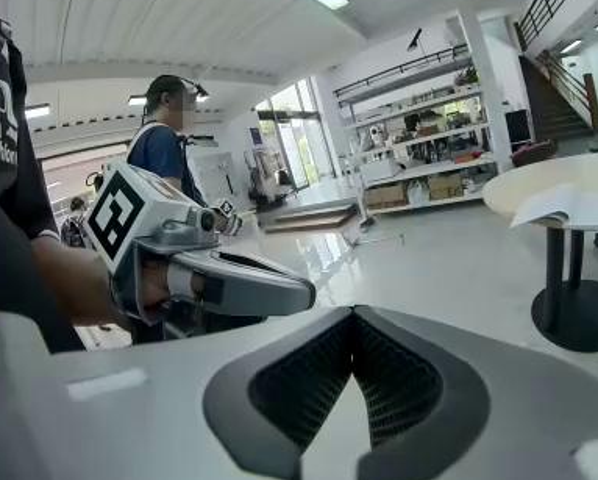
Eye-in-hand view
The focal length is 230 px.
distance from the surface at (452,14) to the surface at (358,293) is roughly 371 cm
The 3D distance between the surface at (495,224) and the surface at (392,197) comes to 142 cm.
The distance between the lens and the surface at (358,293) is 190 cm.
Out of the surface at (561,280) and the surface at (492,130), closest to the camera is the surface at (561,280).
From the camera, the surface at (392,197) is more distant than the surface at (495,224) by 115 cm.
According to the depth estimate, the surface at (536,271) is 110 cm from the camera.
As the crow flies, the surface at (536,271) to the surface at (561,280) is 64 cm.
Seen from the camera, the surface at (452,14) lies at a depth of 182 cm.
